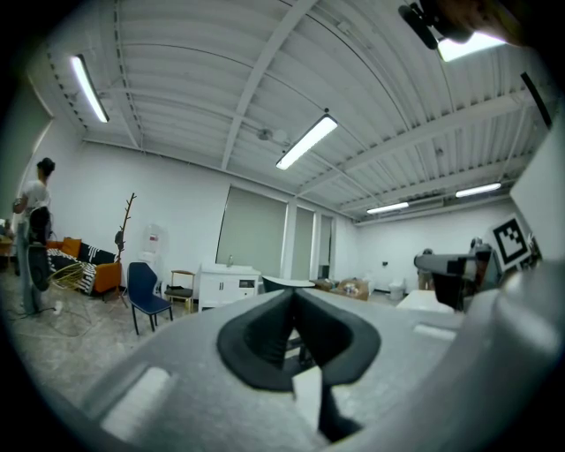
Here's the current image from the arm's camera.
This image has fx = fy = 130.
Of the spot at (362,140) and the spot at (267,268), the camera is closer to the spot at (362,140).
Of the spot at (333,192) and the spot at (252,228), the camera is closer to the spot at (252,228).
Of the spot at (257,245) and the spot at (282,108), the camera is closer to the spot at (282,108).
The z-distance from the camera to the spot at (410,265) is 10.6 ft.
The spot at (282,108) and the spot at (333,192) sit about 8.3 ft from each other.
